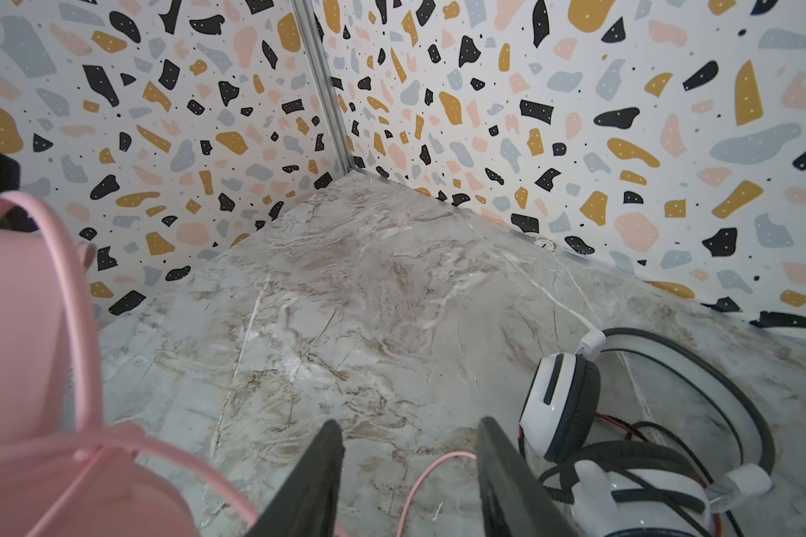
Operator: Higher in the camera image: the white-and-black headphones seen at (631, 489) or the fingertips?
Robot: The fingertips are higher in the camera image.
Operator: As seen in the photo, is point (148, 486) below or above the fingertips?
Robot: Point (148, 486) appears below the fingertips in the photo.
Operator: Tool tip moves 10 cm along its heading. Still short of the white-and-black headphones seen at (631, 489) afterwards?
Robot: No
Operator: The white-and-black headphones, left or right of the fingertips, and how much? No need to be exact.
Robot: 16 cm right or so.
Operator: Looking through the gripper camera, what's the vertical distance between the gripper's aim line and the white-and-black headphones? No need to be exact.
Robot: Shift 16 cm down to line up.
